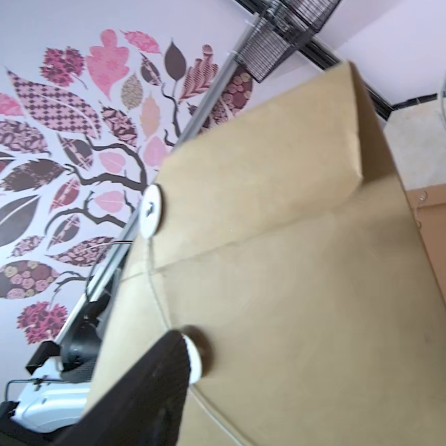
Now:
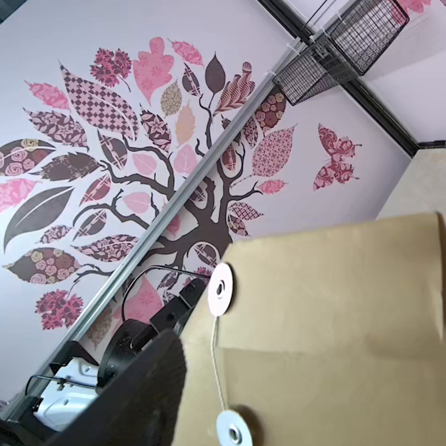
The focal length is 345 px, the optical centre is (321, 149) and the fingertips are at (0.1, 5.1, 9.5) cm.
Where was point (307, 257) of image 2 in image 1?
[230, 148]
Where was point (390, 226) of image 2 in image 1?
[305, 89]
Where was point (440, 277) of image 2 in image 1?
[355, 120]
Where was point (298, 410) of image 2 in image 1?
[243, 311]
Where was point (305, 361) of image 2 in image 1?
[241, 256]
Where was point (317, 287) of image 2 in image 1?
[241, 174]
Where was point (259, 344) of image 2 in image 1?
[191, 251]
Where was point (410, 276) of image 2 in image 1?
[326, 130]
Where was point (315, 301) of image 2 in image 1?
[241, 188]
